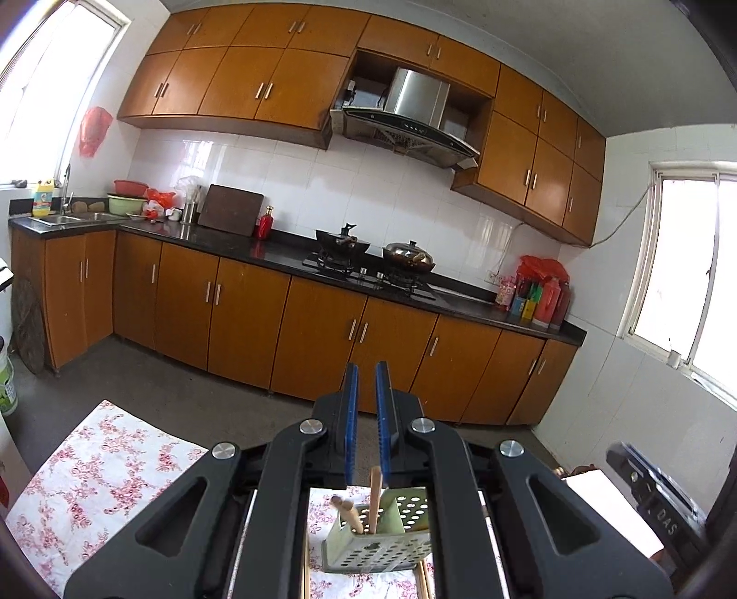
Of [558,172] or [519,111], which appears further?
[558,172]

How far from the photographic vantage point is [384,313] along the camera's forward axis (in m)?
1.401

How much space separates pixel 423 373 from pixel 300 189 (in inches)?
54.22

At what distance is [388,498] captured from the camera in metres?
0.264

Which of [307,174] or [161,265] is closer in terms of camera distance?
[161,265]

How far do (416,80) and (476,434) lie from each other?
2.279m

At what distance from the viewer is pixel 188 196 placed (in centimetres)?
158.1

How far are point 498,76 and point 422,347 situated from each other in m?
1.815

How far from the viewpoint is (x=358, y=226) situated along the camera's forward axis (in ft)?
6.032

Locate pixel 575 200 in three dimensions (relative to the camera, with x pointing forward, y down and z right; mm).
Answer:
(1543, -706, 1481)

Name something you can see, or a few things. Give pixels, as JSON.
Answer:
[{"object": "holder", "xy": [382, 549]}]

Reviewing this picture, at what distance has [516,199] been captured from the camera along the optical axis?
1.515 meters

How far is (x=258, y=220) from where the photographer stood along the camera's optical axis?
1.735 meters

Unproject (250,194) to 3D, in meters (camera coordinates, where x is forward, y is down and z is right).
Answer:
(1.678, -0.692, -0.771)

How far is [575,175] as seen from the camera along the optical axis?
1494mm

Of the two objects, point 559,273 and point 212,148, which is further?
point 559,273

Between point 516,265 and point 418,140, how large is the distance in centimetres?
123.9

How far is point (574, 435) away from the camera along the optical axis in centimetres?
138.3
